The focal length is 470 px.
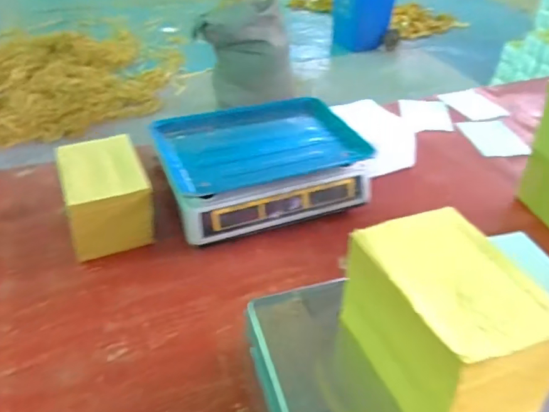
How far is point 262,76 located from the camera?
8.587ft

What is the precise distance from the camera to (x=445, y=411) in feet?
1.166

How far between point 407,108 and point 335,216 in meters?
0.470

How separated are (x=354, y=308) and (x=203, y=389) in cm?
21.5

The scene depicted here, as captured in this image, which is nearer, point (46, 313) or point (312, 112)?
point (46, 313)

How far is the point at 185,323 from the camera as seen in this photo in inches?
24.57

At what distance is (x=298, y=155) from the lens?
782 mm

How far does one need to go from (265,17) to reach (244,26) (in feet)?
0.378

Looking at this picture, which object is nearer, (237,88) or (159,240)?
(159,240)

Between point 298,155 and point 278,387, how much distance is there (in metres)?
0.427

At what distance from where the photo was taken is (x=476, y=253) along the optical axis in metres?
0.430

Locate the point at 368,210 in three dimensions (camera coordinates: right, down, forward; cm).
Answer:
(16.0, 0.8, 79.5)

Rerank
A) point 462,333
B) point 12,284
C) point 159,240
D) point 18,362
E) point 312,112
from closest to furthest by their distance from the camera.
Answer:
point 462,333 → point 18,362 → point 12,284 → point 159,240 → point 312,112

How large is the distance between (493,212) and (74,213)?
26.76 inches

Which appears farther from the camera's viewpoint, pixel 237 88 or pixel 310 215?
pixel 237 88

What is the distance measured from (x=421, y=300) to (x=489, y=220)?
19.64 inches

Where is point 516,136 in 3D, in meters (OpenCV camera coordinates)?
(0.498, -0.143, 0.967)

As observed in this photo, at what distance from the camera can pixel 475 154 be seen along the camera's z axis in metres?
0.951

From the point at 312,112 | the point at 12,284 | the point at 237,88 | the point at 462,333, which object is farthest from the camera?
the point at 237,88

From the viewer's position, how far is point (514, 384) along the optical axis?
373mm

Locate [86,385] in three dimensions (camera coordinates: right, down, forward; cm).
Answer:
(-22.0, 21.0, 54.8)

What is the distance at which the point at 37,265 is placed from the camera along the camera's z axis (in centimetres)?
68.3

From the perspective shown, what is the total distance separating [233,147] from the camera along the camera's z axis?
806 millimetres
